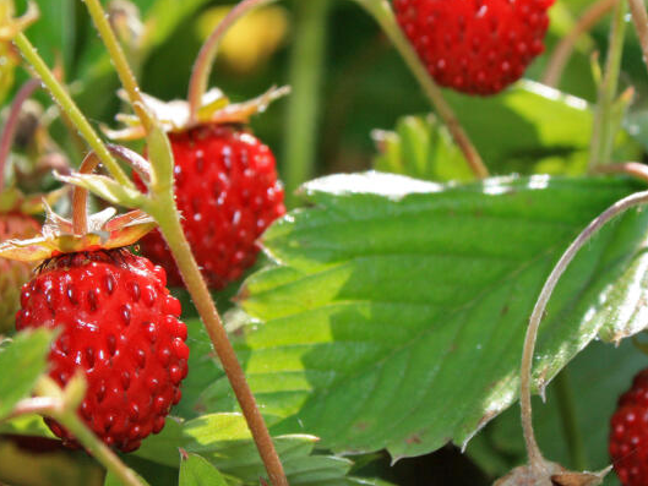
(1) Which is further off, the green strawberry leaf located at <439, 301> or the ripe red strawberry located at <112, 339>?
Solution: the green strawberry leaf
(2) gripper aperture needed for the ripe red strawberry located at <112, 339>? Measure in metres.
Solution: 0.014 metres
